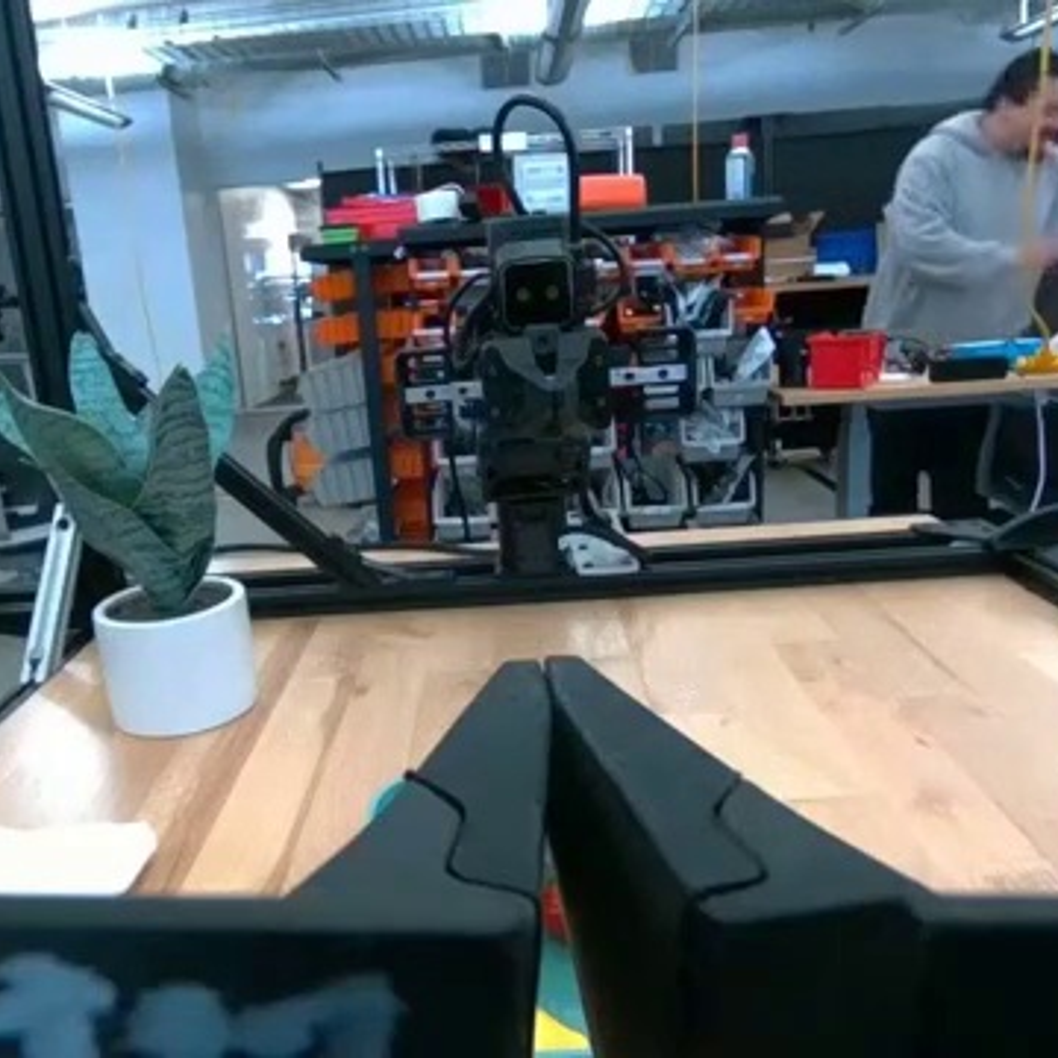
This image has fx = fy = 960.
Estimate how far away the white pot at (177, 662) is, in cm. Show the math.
Physical size ≈ 8.9 cm
Opposite edges: (103, 670), (251, 647)
Size in pixels = √((251 − 103)² + (670 − 647)²) = 150 px
Depth = focal length × physical size ÷ size in pixels = 960 × 8.9 ÷ 150 = 57.0 cm
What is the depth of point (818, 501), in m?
3.383
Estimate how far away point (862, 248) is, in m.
4.107
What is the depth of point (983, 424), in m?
2.656
